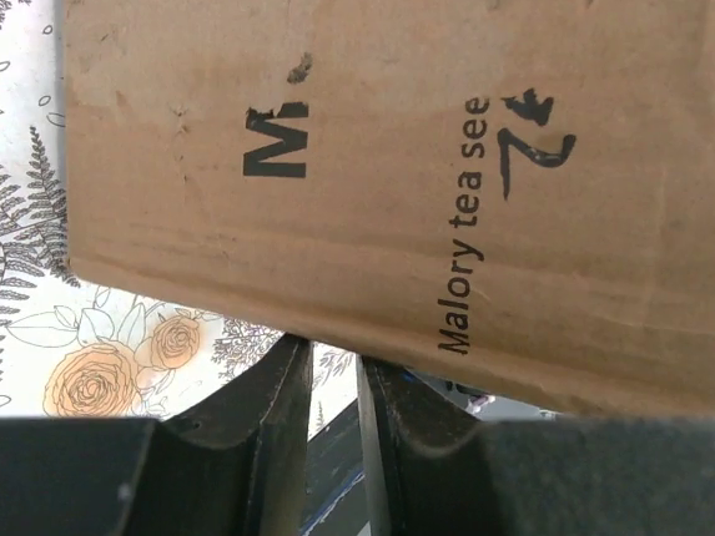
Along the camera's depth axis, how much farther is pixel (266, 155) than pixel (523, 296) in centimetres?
The distance from the camera to pixel (266, 155) exceeds that to pixel (523, 296) by 2.6 centimetres.

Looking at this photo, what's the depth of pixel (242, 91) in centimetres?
Pixel (242, 91) appears at a camera distance of 11.3 centimetres.

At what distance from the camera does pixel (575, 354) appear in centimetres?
The distance between the camera and pixel (575, 354) comes out to 8.5 centimetres.

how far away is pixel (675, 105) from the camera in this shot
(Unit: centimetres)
From the viewpoint of this photo, pixel (675, 105) is 7.2 centimetres away.

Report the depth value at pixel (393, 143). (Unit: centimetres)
The estimated depth of pixel (393, 143) from the camera is 9.5 centimetres.

